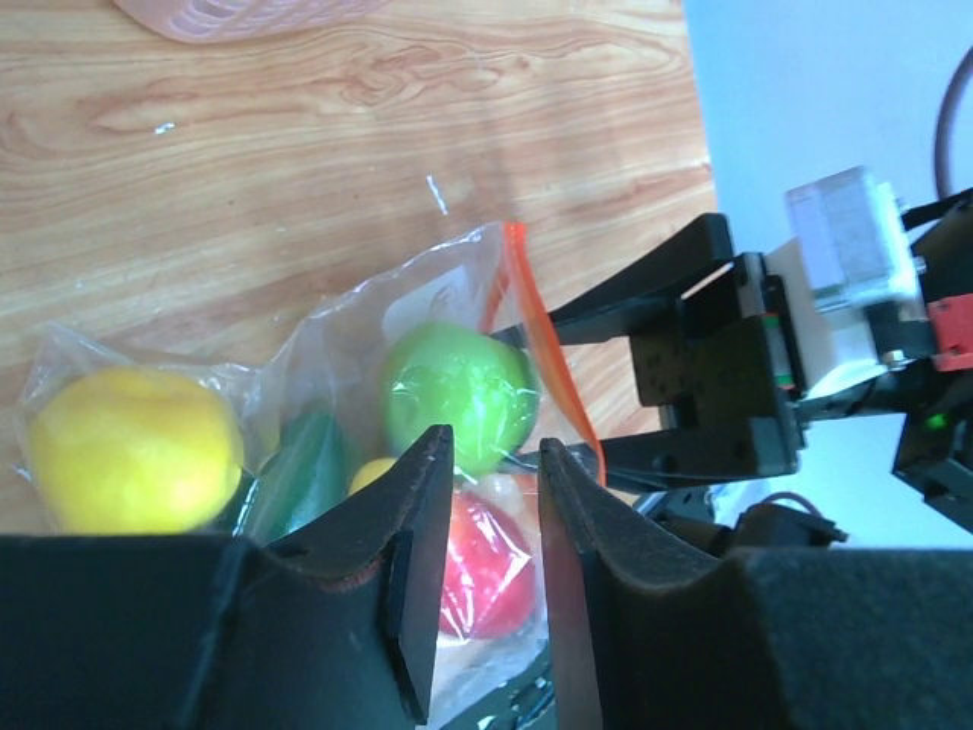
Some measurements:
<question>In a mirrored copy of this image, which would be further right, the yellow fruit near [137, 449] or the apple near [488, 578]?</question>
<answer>the yellow fruit</answer>
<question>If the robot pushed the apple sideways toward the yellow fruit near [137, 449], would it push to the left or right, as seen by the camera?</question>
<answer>left</answer>
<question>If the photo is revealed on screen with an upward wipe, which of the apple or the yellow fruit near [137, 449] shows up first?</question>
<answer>the apple</answer>
